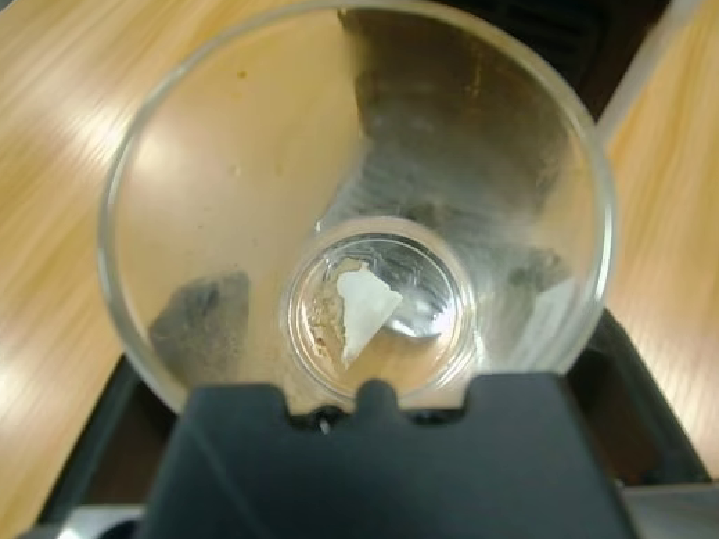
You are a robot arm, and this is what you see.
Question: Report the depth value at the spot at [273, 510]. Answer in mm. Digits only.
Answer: 45

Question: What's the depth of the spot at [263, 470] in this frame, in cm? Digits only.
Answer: 4.9

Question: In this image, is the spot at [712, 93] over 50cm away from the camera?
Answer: No

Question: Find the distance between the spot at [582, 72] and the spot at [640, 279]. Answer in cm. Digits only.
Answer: 11.7

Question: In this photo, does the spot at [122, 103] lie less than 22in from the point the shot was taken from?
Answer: Yes

